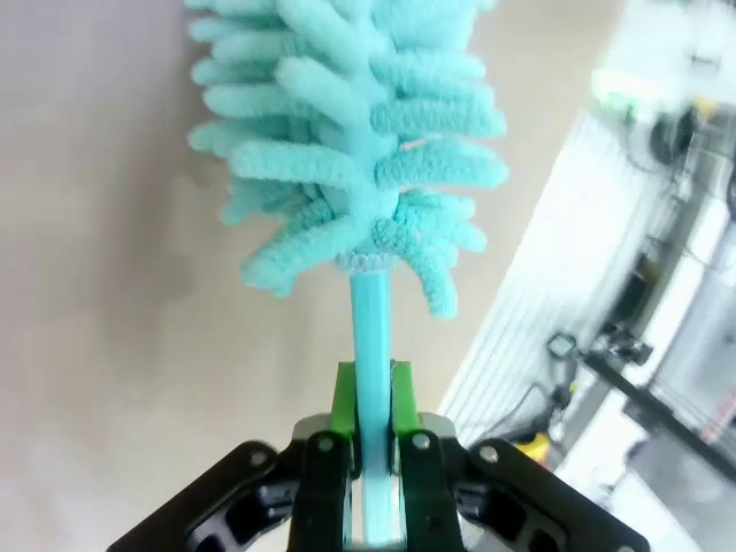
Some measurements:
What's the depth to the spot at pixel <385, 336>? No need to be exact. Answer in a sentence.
The range from the camera to the spot at pixel <385, 336> is 11cm.
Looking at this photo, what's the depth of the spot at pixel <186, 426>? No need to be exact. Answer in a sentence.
The depth of the spot at pixel <186, 426> is 23cm.
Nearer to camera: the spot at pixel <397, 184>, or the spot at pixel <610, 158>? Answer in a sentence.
Comparing the spot at pixel <397, 184> with the spot at pixel <610, 158>, the nearer to the camera is the spot at pixel <397, 184>.
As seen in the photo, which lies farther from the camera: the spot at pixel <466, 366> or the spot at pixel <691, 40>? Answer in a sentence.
From the camera's viewpoint, the farther of the spot at pixel <466, 366> and the spot at pixel <691, 40> is the spot at pixel <466, 366>.
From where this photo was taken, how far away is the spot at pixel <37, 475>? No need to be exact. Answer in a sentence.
The distance between the lens and the spot at pixel <37, 475> is 19cm.
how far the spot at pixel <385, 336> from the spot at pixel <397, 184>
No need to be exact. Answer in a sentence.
The direct distance between the spot at pixel <385, 336> and the spot at pixel <397, 184> works out to 4cm.
